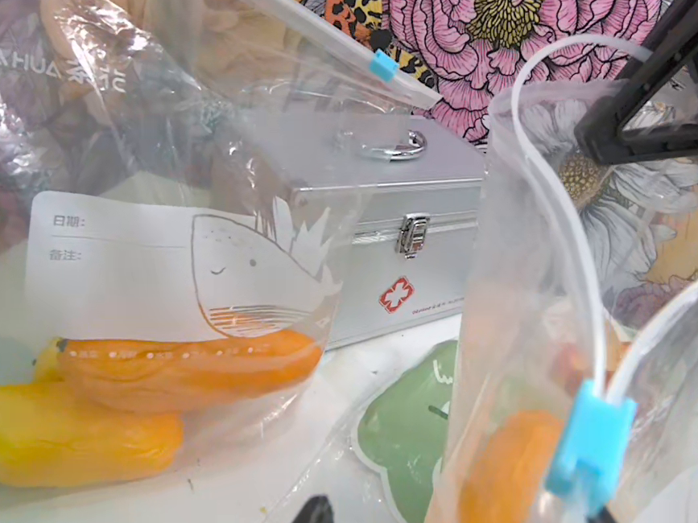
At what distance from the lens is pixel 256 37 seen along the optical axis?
296 millimetres

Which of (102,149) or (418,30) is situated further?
(418,30)

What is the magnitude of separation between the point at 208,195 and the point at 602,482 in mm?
283

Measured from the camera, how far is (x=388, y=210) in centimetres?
46.6

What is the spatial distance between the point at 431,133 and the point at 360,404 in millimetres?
278

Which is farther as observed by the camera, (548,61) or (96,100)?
(548,61)

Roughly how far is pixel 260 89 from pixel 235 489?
0.839 ft

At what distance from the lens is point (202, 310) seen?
1.137 ft

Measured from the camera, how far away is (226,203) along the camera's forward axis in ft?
1.099

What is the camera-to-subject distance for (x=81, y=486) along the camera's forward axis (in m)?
0.397

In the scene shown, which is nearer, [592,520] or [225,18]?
[592,520]

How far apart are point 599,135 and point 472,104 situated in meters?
0.461

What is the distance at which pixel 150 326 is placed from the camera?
1.113 feet

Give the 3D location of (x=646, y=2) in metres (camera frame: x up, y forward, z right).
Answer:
(0.275, 0.544, 0.335)

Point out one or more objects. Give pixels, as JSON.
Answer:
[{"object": "blue slider", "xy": [588, 447]}, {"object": "mango", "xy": [501, 487]}, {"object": "zip-top bag", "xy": [538, 272]}]

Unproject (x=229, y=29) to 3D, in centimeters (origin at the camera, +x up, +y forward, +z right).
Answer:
(11.4, 29.4, -6.0)

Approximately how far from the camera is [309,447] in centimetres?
44.4

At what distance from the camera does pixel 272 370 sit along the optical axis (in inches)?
15.01
